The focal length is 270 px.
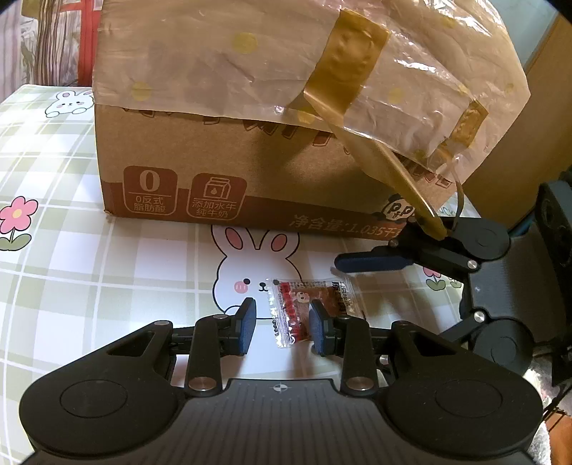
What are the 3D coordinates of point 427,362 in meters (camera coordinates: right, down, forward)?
(0.041, 0.033, 0.060)

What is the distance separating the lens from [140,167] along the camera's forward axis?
13.8cm

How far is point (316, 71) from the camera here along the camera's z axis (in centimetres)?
11.0

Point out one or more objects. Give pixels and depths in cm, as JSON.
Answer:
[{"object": "table", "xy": [54, 250], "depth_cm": 13.3}]

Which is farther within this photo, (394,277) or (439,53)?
(394,277)

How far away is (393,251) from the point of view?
0.182 metres

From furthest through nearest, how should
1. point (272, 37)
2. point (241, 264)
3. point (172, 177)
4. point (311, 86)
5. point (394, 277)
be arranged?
point (394, 277), point (241, 264), point (172, 177), point (311, 86), point (272, 37)

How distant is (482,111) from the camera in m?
0.135

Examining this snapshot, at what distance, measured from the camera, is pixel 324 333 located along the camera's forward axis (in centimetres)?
10.8

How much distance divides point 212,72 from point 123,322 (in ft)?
0.465

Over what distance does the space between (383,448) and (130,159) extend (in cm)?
16.6

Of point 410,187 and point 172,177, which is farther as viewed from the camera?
point 172,177

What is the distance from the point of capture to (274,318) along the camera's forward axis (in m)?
0.172

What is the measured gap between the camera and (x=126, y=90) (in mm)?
97

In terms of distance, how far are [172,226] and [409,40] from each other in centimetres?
19.2

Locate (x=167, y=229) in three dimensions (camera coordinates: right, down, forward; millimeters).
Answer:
(-82, -9, 181)

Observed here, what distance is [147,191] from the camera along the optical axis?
15.4 centimetres

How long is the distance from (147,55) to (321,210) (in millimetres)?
159
